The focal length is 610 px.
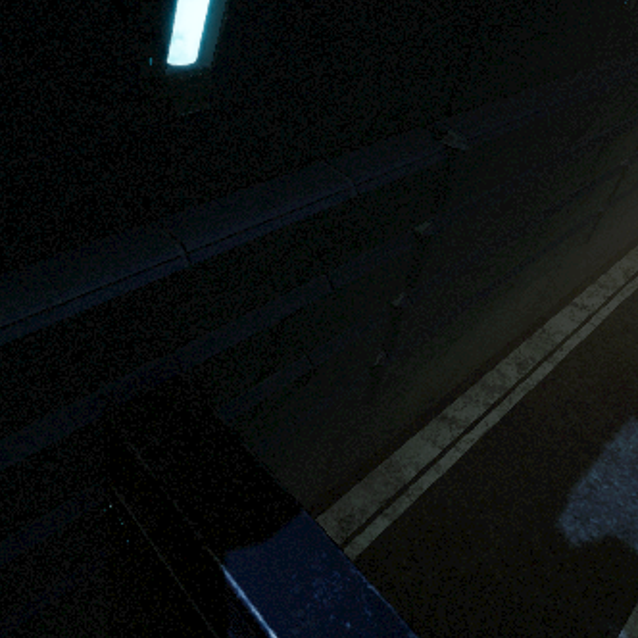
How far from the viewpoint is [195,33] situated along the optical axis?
2.66 meters

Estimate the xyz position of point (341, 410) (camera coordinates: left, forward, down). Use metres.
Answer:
(-0.22, 7.00, 0.95)

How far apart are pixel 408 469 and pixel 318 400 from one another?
13.8 feet

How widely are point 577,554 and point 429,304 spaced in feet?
16.1

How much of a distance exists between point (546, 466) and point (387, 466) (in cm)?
267

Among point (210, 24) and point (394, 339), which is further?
point (394, 339)

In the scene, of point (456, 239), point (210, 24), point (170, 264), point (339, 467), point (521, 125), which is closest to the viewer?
point (210, 24)

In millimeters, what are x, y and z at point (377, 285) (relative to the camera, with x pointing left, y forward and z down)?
(-524, 5684, -333)

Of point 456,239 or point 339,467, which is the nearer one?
point 456,239

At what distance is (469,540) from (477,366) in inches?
130

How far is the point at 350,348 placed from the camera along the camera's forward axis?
6.13m

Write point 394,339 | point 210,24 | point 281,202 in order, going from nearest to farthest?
point 210,24
point 281,202
point 394,339

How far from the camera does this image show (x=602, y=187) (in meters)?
9.68

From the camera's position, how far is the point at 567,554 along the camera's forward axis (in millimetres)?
9602

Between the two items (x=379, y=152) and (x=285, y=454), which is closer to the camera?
(x=379, y=152)

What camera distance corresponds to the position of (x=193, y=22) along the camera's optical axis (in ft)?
8.51

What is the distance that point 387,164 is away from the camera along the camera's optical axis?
468cm

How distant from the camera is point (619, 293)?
14.5 meters

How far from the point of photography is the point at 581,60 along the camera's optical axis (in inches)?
259

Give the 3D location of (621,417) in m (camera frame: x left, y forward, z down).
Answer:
(-5.32, 11.73, 1.65)

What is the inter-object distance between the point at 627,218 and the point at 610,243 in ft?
2.14

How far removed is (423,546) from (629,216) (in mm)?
9041

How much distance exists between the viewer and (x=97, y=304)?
3.19m
